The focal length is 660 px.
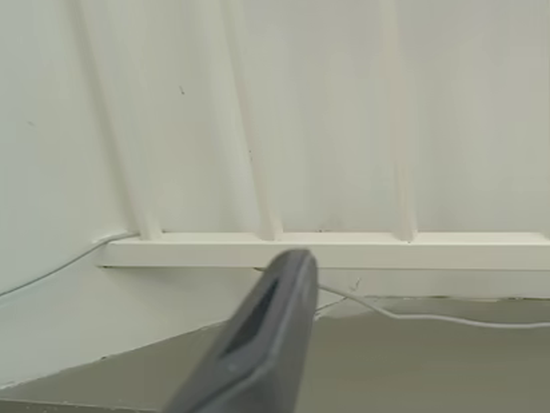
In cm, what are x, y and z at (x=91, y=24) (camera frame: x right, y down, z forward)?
(-23.1, -23.6, 92.2)

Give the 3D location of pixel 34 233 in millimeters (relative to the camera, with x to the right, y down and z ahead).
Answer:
(-323, 37, 993)

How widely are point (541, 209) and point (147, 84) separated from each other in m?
0.62

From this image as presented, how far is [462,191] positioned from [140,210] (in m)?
0.49

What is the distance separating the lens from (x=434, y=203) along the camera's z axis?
1063 millimetres

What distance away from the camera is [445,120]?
100.9cm

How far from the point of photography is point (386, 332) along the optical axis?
39.27 inches

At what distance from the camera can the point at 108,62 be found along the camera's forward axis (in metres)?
0.94

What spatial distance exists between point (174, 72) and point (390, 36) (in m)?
0.36

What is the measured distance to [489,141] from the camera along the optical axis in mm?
989

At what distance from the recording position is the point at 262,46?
41.44 inches

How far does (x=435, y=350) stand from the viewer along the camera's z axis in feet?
3.01

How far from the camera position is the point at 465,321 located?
930 mm

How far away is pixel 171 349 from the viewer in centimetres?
107.8

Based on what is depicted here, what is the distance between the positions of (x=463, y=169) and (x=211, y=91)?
0.41 metres

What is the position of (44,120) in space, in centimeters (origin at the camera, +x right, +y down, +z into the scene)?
(-29.8, -11.4, 95.7)

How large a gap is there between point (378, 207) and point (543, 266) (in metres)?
0.37
